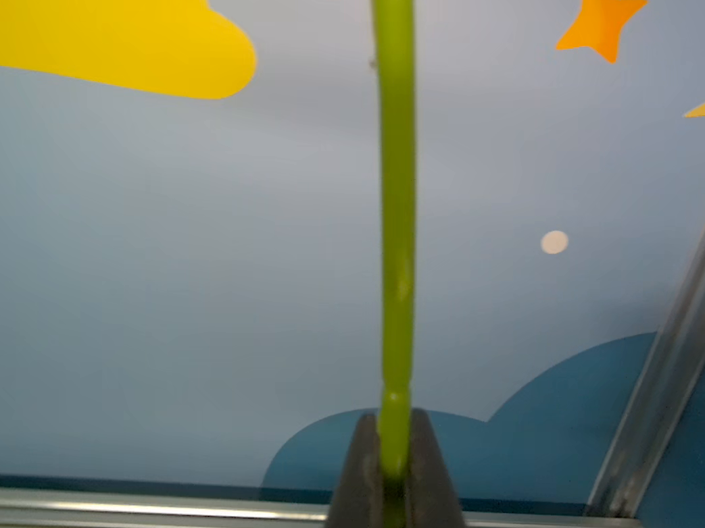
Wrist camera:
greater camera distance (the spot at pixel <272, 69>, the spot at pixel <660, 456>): The spot at pixel <660, 456>.
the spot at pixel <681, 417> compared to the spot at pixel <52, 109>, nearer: The spot at pixel <52, 109>.
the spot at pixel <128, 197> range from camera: 16.4 inches.
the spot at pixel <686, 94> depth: 14.6 inches.
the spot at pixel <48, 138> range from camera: 15.4 inches.
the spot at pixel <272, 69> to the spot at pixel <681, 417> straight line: 21.1 inches.
